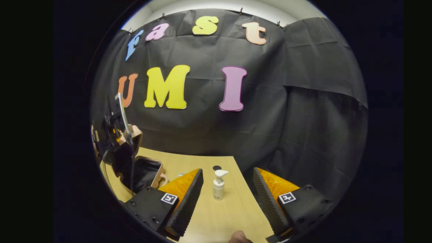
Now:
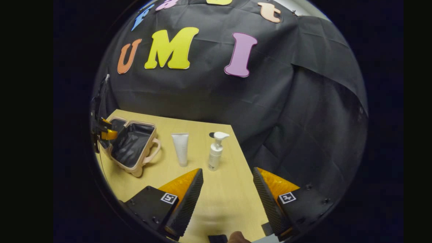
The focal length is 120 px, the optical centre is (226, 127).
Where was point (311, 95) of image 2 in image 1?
[306, 116]
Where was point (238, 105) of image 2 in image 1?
[238, 137]
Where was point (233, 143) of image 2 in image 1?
[236, 173]
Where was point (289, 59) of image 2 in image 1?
[281, 81]
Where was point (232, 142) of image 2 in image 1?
[235, 172]
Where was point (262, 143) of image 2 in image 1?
[266, 167]
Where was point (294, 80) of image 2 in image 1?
[288, 101]
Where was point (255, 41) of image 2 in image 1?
[245, 72]
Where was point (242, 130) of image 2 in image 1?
[243, 160]
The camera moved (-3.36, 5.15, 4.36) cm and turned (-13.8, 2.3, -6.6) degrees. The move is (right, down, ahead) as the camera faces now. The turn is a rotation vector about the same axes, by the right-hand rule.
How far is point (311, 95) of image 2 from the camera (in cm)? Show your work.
In image 1: (306, 116)
Lens distortion: too large to triangulate
Estimated depth ≈ 64.2 cm
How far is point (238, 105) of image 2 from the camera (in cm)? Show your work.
In image 1: (238, 137)
Lens distortion: small
With the camera's turn undone = (238, 137) rotated by (13.8, -2.3, 6.6) degrees = (234, 109)
Parallax in x = 234 − 238 = -4 px, too small to triangulate
Estimated depth ≈ 81.1 cm
